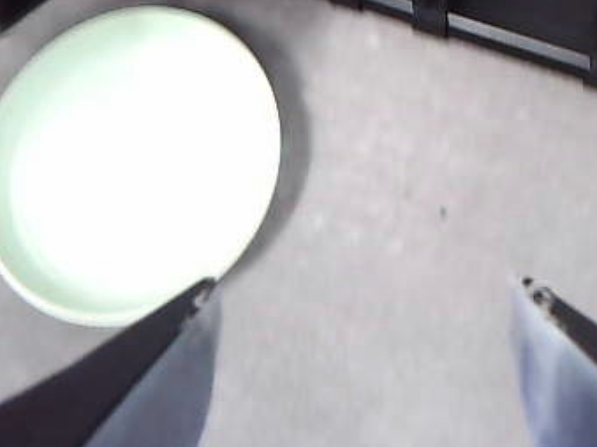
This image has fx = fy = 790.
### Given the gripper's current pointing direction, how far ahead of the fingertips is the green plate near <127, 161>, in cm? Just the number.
37.6

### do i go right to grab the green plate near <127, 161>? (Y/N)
N

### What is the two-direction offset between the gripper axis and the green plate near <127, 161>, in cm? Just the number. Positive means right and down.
[-16.4, 12.5]

